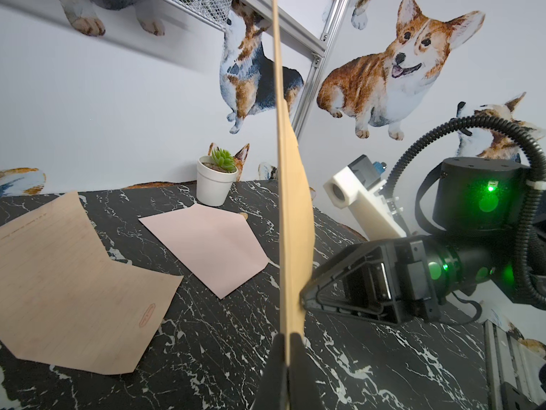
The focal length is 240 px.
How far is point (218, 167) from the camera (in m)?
0.555
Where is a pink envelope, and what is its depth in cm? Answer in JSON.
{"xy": [206, 235], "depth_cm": 46.3}
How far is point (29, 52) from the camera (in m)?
0.339
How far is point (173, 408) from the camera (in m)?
0.235
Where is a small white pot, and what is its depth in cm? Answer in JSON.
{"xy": [213, 184], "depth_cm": 53.2}
